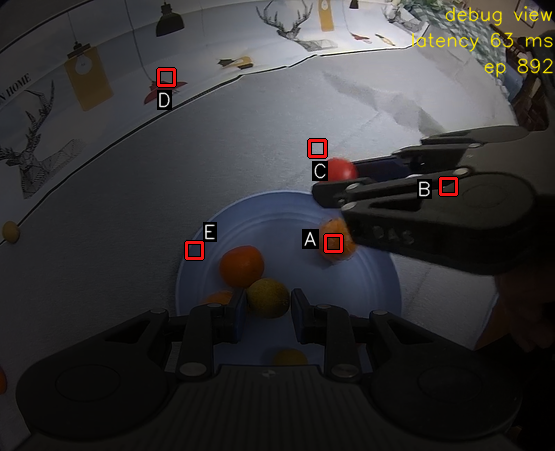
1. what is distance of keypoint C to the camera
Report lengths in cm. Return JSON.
{"value_cm": 32.0}
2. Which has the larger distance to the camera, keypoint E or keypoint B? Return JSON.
{"value": "keypoint E"}
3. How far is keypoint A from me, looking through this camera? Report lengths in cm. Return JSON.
{"value_cm": 22.3}
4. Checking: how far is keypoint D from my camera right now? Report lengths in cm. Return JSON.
{"value_cm": 36.1}
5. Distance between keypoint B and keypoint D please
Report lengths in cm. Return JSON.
{"value_cm": 44.9}
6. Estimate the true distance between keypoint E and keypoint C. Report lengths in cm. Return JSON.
{"value_cm": 20.6}
